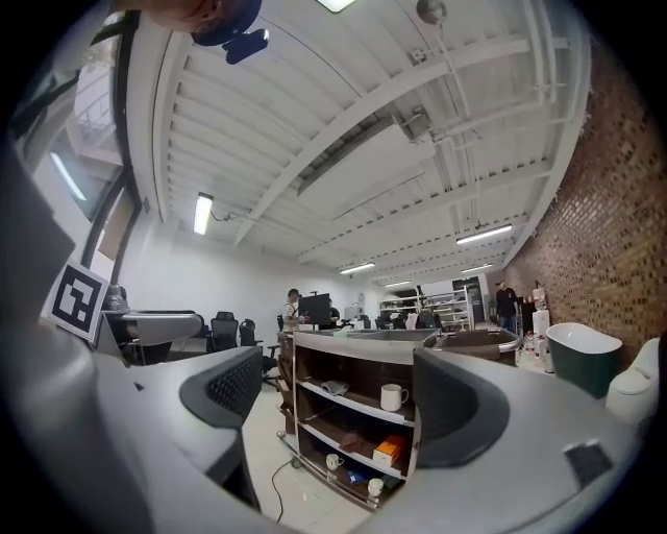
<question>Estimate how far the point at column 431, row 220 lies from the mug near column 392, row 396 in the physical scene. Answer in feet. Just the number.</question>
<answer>11.0</answer>
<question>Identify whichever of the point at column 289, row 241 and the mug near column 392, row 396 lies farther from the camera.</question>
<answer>point at column 289, row 241</answer>
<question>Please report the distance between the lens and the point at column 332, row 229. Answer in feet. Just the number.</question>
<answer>10.9</answer>
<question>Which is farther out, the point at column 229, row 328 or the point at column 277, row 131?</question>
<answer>point at column 229, row 328</answer>
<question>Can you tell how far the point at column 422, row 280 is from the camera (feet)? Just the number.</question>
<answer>16.0</answer>
